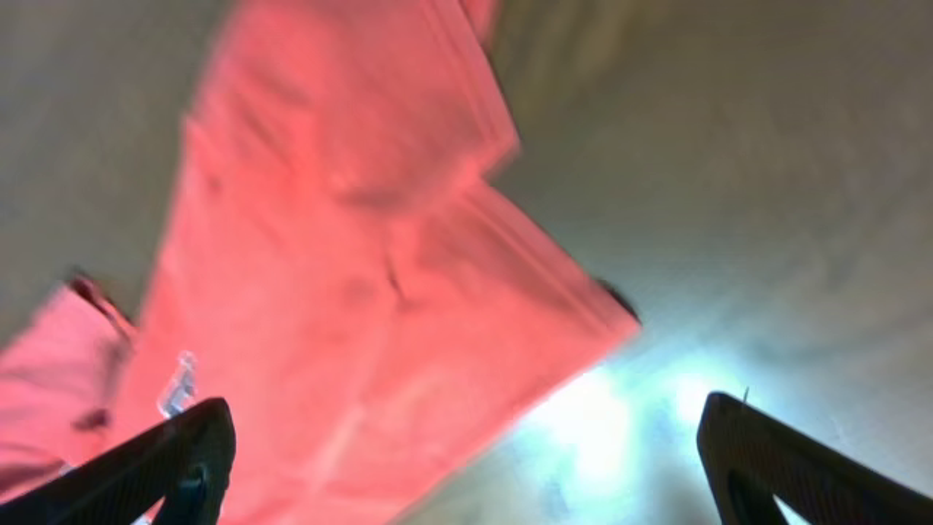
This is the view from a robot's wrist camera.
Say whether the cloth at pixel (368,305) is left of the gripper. Yes.
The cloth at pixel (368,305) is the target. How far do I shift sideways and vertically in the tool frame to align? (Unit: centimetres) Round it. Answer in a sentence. To line the gripper up with the cloth at pixel (368,305) in its own frame, it should move 6 centimetres left and 8 centimetres down.
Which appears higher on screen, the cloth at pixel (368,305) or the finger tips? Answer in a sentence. The cloth at pixel (368,305) is higher in the picture.
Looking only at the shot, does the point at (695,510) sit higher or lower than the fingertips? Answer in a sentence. In the shot, the point at (695,510) appears lower than the fingertips.
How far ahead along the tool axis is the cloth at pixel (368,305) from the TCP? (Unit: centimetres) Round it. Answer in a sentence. Measured along the approach axis, the fingertips are short of the cloth at pixel (368,305) by 20 centimetres.
